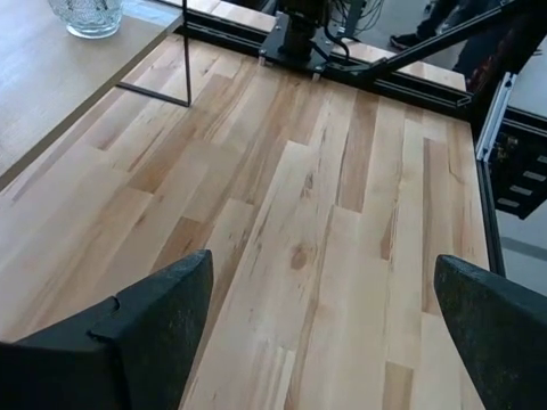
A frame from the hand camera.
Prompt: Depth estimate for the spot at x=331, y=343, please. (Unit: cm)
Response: about 38.5 cm

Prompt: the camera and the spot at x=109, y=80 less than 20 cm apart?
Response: no

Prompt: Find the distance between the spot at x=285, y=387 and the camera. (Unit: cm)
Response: about 35.2 cm

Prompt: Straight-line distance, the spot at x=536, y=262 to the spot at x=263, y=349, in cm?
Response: about 177.7 cm

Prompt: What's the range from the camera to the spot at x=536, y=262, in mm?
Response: about 1639 mm

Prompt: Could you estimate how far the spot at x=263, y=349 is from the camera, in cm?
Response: about 37.3 cm

